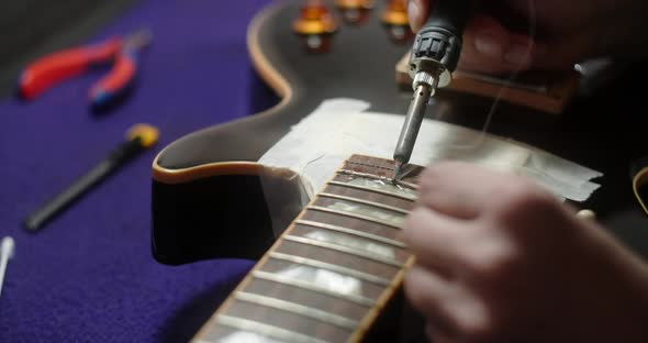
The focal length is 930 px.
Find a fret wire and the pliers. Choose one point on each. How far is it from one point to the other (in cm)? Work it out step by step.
Fret wire: at (298, 310), depth ≈ 40.5 cm
Pliers: at (85, 63), depth ≈ 80.9 cm
Gap in the image plane ≈ 25.0 cm
Depth gap = 80.9 − 40.5 = 40.4 cm
Total distance = √(gap in the image plane² + depth gap²) = √(25.0² + 40.4²) = 47.5 cm
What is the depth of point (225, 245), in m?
0.513
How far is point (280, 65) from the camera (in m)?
0.614
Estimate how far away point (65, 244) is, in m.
0.608
